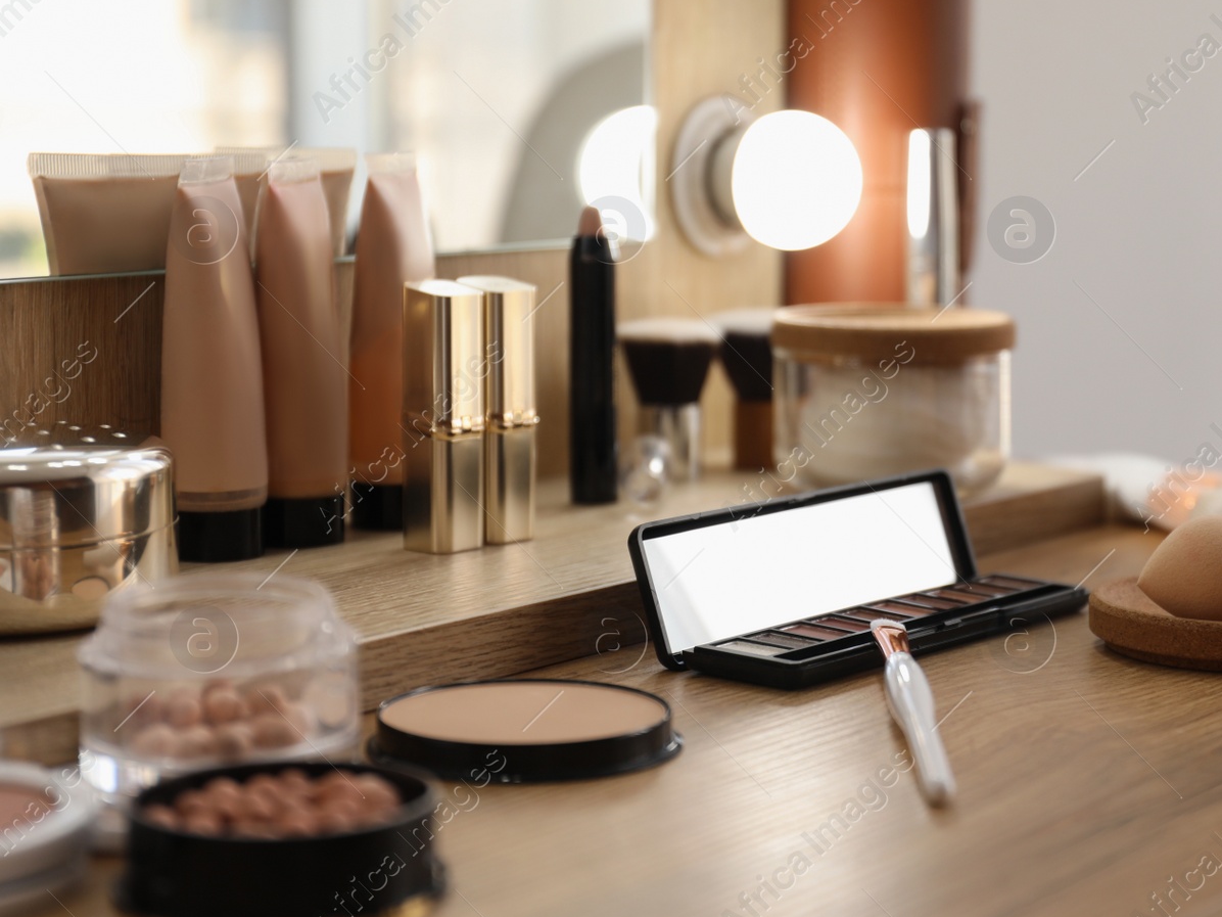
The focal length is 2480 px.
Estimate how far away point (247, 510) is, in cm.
82.7
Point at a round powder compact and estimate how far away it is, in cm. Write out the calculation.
Pixel: (527, 729)
Edges: (376, 729), (680, 739)
Size in pixels = √((680 - 376)² + (739 - 729)²) = 304 px
True size ≈ 8.6 cm
Depth = focal length × true size / size in pixels = 2480 × 8.6 / 304 = 70.2 cm
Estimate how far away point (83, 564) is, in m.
0.729
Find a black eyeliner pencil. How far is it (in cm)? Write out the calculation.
Pixel: (591, 367)
Edges: (588, 208), (594, 502)
Size in pixels = √((594 - 588)² + (502 - 208)²) = 294 px
True size ≈ 11.1 cm
Depth = focal length × true size / size in pixels = 2480 × 11.1 / 294 = 93.6 cm
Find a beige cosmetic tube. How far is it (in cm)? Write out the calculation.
Pixel: (212, 367)
Edges: (201, 158), (221, 557)
Size in pixels = √((221 - 201)² + (557 - 158)²) = 400 px
True size ≈ 13.1 cm
Depth = focal length × true size / size in pixels = 2480 × 13.1 / 400 = 81.2 cm
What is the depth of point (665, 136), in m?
1.037
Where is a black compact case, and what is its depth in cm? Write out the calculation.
Pixel: (830, 576)
Edges: (643, 595), (1081, 588)
Size in pixels = √((1081 - 643)² + (595 - 588)²) = 438 px
True size ≈ 14.5 cm
Depth = focal length × true size / size in pixels = 2480 × 14.5 / 438 = 82.1 cm
